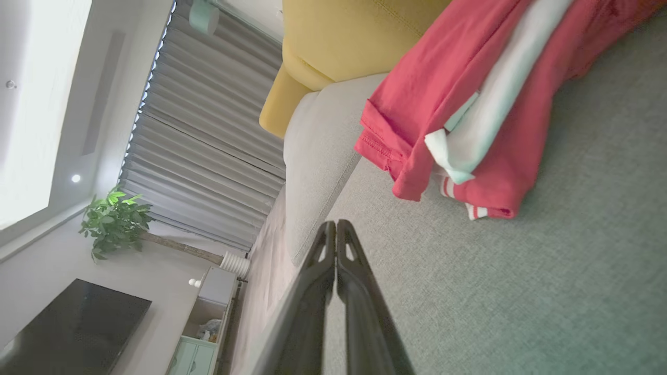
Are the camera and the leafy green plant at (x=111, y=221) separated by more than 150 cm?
Yes
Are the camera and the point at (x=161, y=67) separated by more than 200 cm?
Yes
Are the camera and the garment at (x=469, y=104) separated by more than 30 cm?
No
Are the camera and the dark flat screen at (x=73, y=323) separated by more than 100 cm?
Yes
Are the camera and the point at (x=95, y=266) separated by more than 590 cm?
No
